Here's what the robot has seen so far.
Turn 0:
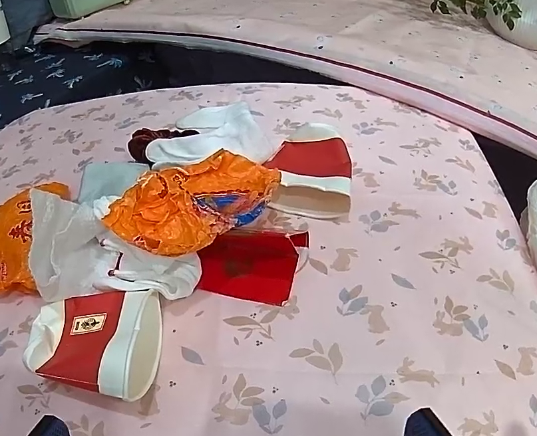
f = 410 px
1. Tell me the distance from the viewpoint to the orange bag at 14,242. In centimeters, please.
30.5 cm
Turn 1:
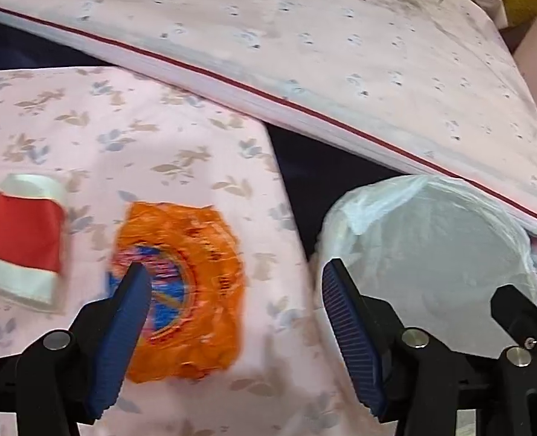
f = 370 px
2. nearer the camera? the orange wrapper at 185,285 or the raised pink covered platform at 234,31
the orange wrapper
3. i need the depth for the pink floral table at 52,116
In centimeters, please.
29.3 cm
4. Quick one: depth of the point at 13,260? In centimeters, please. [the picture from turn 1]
19.1 cm
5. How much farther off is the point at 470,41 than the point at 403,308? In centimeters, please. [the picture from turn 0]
35.6 cm
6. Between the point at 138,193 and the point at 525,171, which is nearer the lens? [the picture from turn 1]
the point at 138,193
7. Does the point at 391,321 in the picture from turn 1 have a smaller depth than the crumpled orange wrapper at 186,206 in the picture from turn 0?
yes
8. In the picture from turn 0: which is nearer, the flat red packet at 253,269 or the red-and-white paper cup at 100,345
the red-and-white paper cup
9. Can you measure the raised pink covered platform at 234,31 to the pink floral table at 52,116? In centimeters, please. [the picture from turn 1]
21.2 cm
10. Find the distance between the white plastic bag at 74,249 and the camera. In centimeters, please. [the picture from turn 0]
26.7 cm
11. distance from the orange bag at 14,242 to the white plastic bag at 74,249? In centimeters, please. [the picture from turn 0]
9.0 cm
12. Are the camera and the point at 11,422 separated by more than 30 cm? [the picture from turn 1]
no
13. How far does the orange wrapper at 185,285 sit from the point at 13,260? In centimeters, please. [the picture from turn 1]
11.4 cm
